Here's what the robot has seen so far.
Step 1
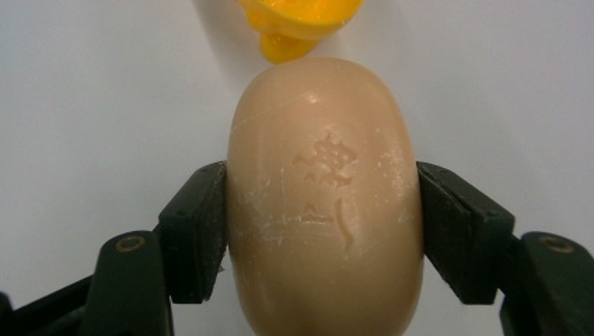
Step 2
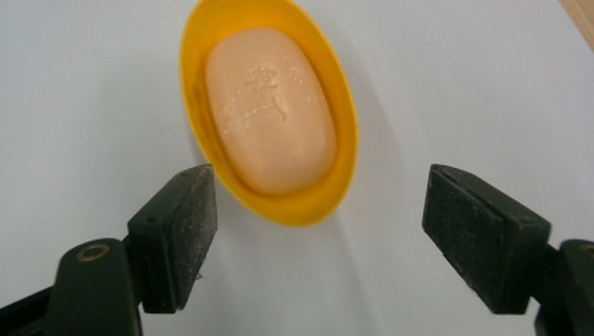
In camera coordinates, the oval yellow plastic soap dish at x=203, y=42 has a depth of 166 millimetres.
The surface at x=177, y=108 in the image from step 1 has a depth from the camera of 178 millimetres.
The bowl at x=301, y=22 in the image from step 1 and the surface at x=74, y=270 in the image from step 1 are 167 millimetres apart.
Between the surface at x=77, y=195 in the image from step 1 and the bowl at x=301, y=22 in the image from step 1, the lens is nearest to the bowl at x=301, y=22 in the image from step 1.
